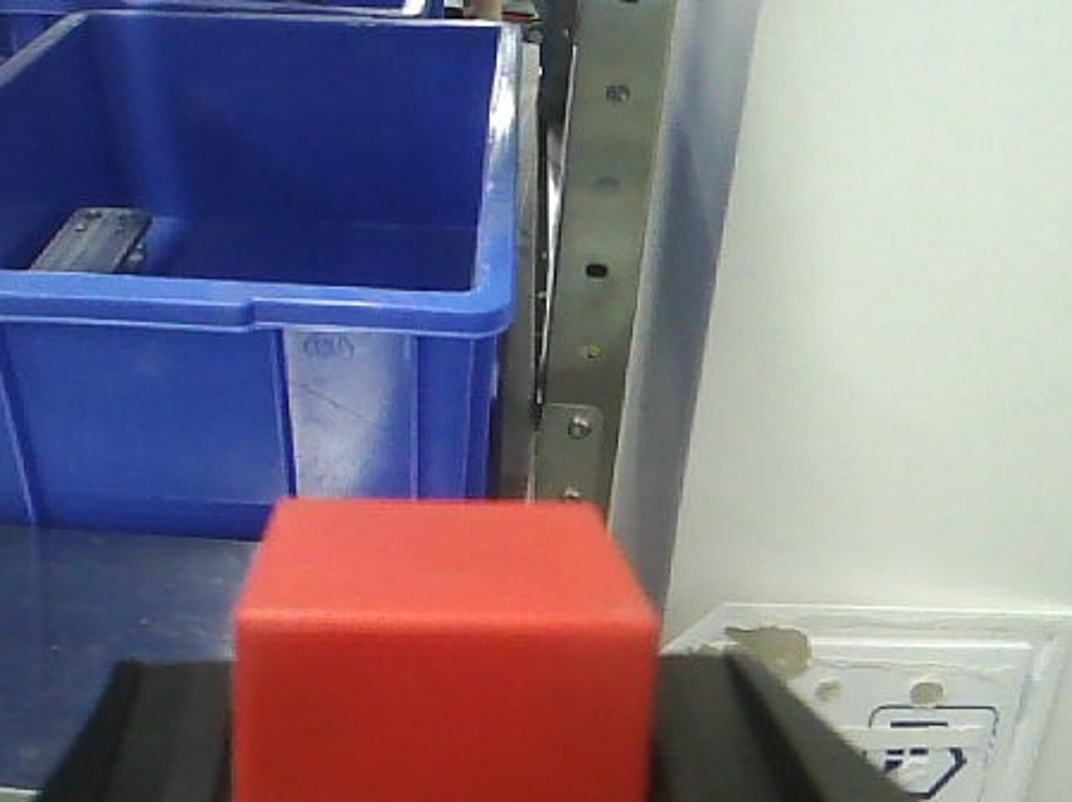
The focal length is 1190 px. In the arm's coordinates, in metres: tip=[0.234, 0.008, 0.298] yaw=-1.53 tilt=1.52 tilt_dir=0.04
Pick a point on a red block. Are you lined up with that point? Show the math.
Red block: at (445, 698)
Spot straight below the gripper: (426, 716)
Offset right in the image ≈ 0.001 m
Offset up in the image ≈ -0.025 m
Image right, in the arm's axes = (cos(yaw), sin(yaw)) = (cos(-1.53), sin(-1.53)) = (0.041, -0.999)
Image up, in the arm's axes = (-sin(yaw), cos(yaw)) = (0.999, 0.041)
Move = offset right × image right + offset up × image up = 0.001 × (0.041, -0.999) + (-0.025) × (0.999, 0.041) = (-0.025, -0.002) m
New position = tip + move = (0.234, 0.008) + (-0.025, -0.002) = (0.209, 0.006) m
Length of the move = √((-0.025)² + (-0.002)²) = 0.025 m
Lined up (within 0.02 m)? 0.025 ≥ 0.02, so no
